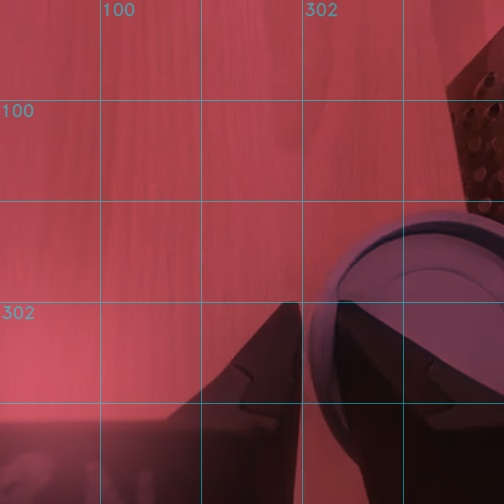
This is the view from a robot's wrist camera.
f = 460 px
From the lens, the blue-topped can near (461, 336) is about 109 mm away.
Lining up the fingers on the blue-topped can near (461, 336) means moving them 34 mm right and 2 mm down.
